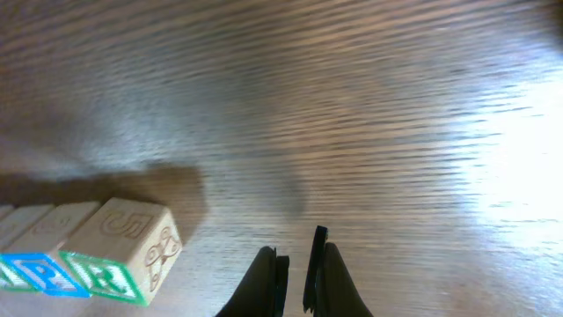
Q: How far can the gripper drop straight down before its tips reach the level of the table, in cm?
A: about 2.2 centimeters
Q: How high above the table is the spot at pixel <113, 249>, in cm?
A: about 2.5 centimeters
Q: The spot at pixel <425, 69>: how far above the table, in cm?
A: about 0.0 centimeters
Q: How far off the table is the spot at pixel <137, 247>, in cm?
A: about 2.1 centimeters
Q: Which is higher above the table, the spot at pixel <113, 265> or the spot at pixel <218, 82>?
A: the spot at pixel <113, 265>
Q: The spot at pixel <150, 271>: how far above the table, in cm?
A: about 2.2 centimeters
